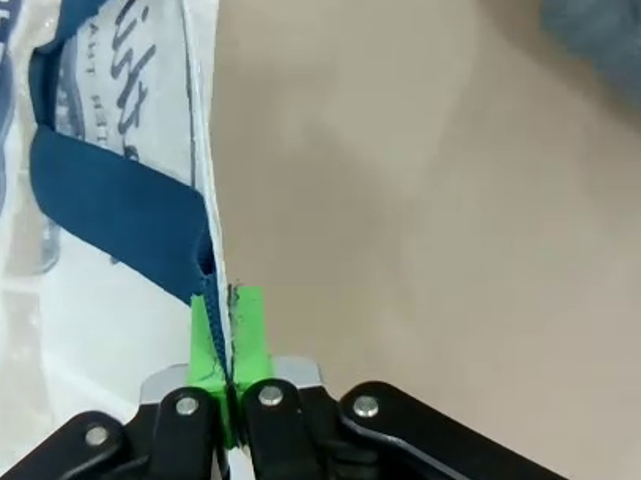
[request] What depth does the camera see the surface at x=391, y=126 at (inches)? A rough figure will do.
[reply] 12
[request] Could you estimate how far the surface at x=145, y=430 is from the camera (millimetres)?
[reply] 98
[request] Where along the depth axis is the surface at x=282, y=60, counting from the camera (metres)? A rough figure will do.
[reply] 0.31
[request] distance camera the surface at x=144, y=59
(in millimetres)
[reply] 150
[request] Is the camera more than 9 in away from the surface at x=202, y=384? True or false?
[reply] False
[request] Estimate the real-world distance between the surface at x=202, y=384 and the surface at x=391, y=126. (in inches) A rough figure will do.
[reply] 9
